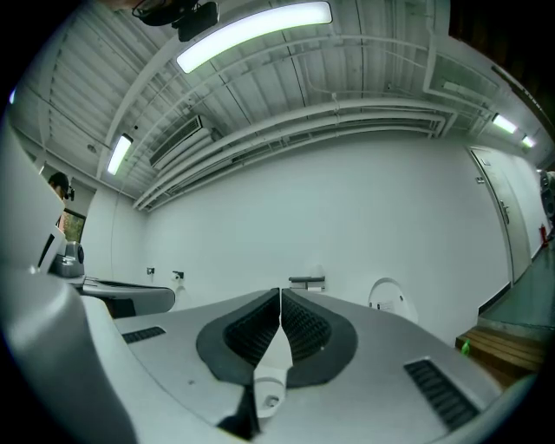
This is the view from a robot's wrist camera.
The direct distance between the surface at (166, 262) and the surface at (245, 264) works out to 1.79 m.
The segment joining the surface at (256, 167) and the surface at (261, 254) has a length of 1.21 m.
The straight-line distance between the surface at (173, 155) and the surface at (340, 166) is 2.38 m.
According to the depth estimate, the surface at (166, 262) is 1.88 m from the camera.
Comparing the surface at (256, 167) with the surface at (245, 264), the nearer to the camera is the surface at (245, 264).
